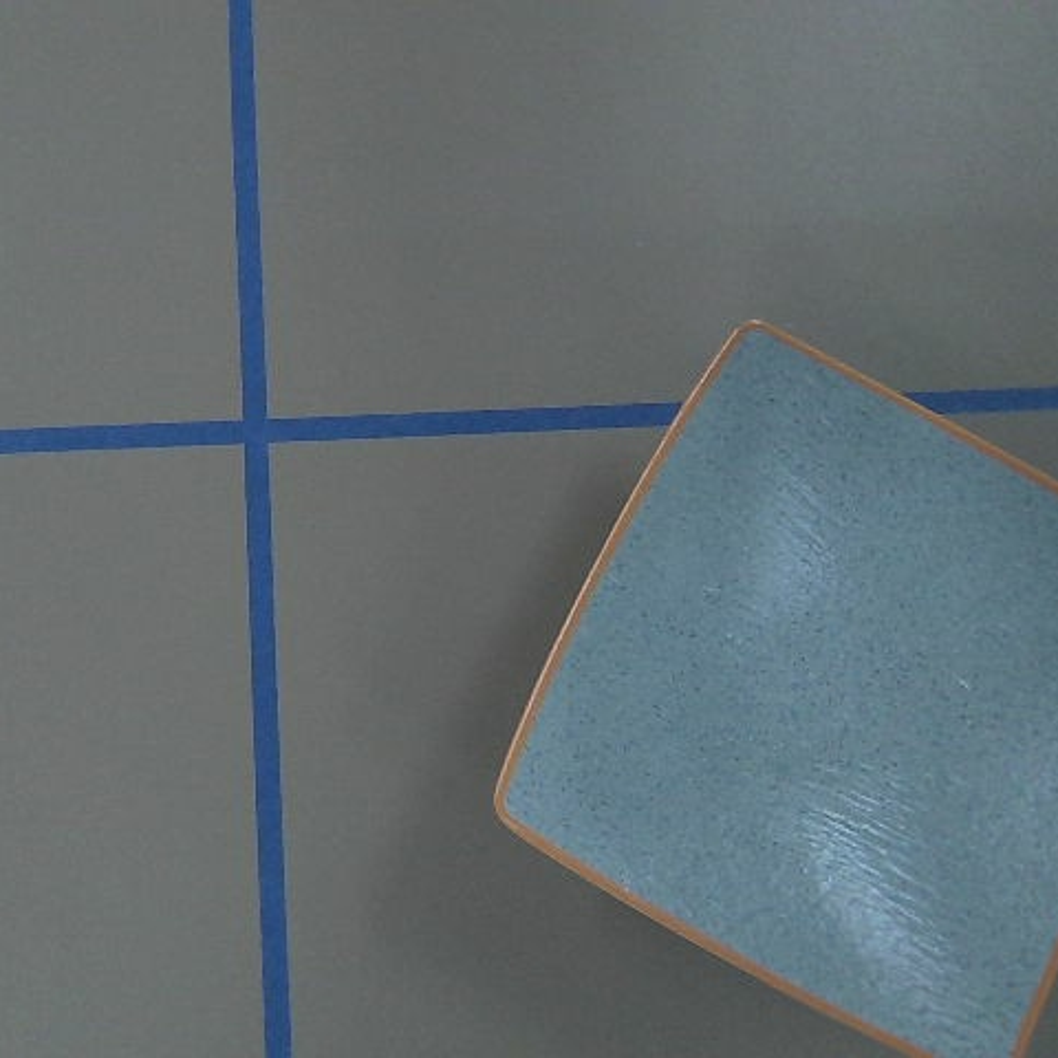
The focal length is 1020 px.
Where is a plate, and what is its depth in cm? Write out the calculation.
Pixel: (836, 728)
Opposite edges: (728, 961), (1002, 450)
Size in pixels = sqrt((1002 - 728)^2 + (961 - 450)^2) = 580 px
Real size: about 21.4 cm
Depth = focal length * real size / size in pixels = 1020 * 21.4 / 580 = 37.6 cm
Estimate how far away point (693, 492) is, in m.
0.379
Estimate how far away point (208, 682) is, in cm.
41.7
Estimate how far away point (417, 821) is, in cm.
41.7
